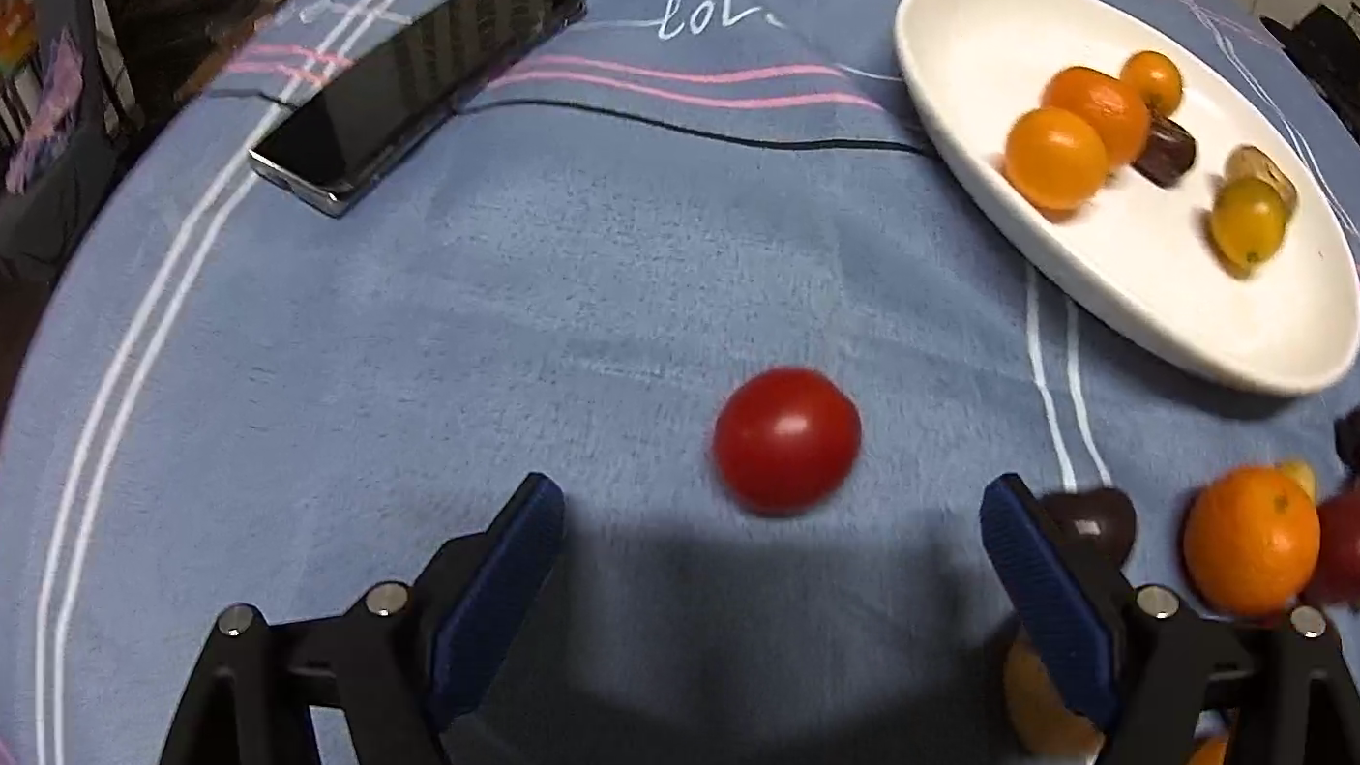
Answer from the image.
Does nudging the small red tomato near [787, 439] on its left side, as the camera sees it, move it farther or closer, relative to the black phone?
farther
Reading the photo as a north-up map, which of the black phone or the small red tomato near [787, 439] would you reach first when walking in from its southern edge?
the small red tomato
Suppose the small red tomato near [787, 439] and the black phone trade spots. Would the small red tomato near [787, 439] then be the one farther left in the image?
yes
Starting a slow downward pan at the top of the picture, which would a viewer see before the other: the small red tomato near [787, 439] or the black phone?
the black phone
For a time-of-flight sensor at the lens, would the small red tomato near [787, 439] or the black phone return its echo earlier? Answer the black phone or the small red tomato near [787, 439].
the small red tomato
